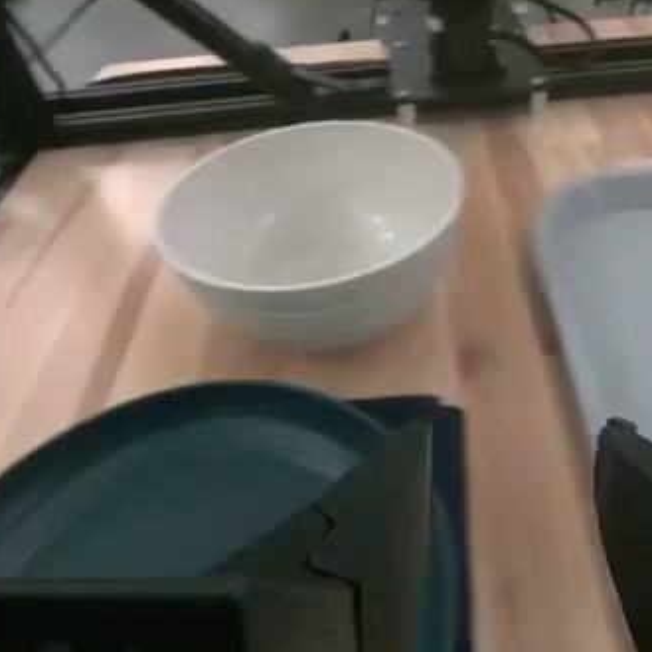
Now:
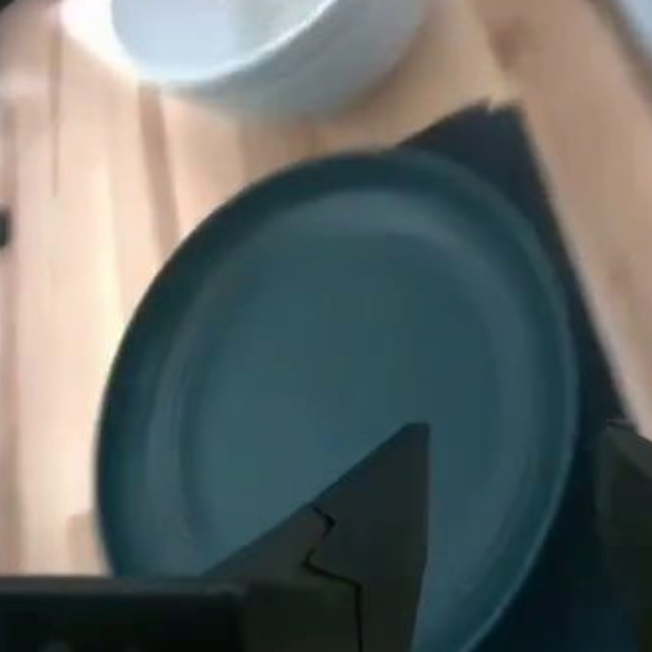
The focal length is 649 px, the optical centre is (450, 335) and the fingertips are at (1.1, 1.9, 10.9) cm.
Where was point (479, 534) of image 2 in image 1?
out of view
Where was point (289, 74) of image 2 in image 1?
[283, 313]
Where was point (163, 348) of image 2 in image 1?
[42, 496]
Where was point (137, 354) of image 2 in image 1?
[9, 494]
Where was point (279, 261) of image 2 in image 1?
[199, 461]
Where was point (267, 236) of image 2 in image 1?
[195, 433]
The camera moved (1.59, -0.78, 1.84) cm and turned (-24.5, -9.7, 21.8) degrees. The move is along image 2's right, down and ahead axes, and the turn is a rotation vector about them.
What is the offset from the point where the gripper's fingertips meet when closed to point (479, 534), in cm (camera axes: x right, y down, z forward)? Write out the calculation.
Same point in image 1: out of view, so can't triangulate
Depth ≈ 20.1 cm
Right of the camera = (x - centre x) × depth / focal length = (479 - 450) × 20.1 / 649 = 0.9 cm
Down from the camera = (y - centre y) × depth / focal length = (534 - 335) × 20.1 / 649 = 6.2 cm
Offset = (right, down, depth) - fingertips = (0.9, 6.2, 20.1) - (1.1, 1.9, 10.9) = (-0.2, 4.3, 9.2) cm
If I closed now, would that point be between the fingertips? no
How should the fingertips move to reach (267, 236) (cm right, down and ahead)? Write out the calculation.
Same point in image 1: (195, 433)
Lens distortion: small
With the camera's turn undone = (195, 433) rotated by (24.5, 9.7, -21.8) degrees = (314, 223)
Shift in x = 314 - 267 = 47 px
Pixels from centre = 314 - 450 = -136 px
Depth = (focal length × move right - pixels from centre × move ahead) / shift = (649 × 1.59 - (-136) × 1.84) / 47 = (1031.91 - (-250.24)) / 47 = 1282.15 / 47 = 27.3 cm
Right of the camera = (x - centre x) × depth / focal length = (267 - 450) × 27.3 / 649 = -7.7 cm
Down from the camera = (y - centre y) × depth / focal length = (236 - 335) × 27.3 / 649 = -4.2 cm
Offset = (right, down, depth) - fingertips = (-7.7, -4.2, 27.3) - (1.1, 1.9, 10.9) = (-8.8, -6.1, 16.4) cm
If I closed now, would that point be between the fingertips? no
